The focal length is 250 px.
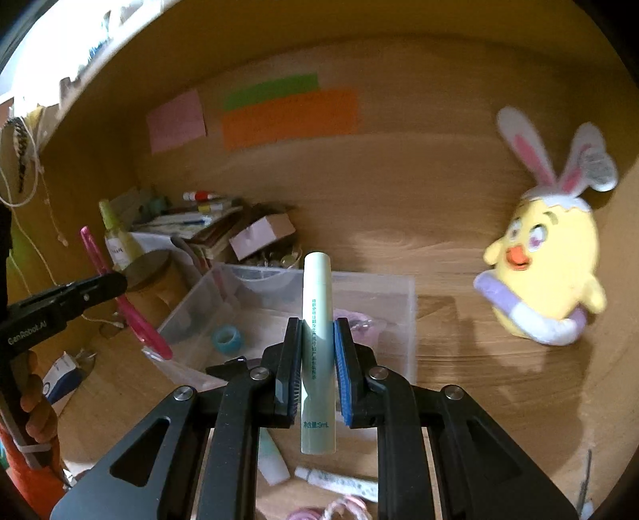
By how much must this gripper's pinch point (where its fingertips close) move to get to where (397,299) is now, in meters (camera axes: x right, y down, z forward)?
(0.092, 0.000, 0.136)

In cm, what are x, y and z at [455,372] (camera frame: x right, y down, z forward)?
(15.2, 11.4, 21.8)

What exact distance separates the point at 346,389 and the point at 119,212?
46.1 centimetres

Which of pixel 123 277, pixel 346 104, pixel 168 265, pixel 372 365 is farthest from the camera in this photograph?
pixel 168 265

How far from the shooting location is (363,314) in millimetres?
279

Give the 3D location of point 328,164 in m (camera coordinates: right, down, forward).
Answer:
(0.019, -0.136, 0.311)

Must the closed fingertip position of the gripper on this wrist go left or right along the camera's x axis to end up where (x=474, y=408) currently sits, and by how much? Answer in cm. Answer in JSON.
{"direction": "right", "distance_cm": 4.5}

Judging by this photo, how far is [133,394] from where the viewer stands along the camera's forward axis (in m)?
0.233

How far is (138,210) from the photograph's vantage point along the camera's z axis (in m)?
0.370

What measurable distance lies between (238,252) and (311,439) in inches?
11.39

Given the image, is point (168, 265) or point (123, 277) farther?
point (168, 265)

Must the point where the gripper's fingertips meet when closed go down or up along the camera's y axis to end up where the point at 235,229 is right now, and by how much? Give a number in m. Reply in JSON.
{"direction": "up", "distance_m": 0.085}

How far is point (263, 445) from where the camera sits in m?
0.176

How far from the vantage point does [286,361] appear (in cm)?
8.1

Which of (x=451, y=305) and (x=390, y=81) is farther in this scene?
(x=451, y=305)

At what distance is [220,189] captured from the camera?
37.6 centimetres

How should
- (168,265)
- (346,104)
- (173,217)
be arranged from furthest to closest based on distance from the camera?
(173,217)
(168,265)
(346,104)

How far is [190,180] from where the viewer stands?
38.0cm

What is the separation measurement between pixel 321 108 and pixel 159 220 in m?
0.289

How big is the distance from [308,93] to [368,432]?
38.5 centimetres

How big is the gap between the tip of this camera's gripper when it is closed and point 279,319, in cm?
20.4

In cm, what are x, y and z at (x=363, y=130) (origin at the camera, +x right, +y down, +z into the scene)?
(6.1, -17.0, 27.2)

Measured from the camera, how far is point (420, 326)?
282 mm

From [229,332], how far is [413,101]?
367 mm

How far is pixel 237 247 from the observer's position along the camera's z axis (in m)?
0.337

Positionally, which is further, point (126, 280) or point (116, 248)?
point (116, 248)

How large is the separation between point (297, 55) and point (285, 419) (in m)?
0.358
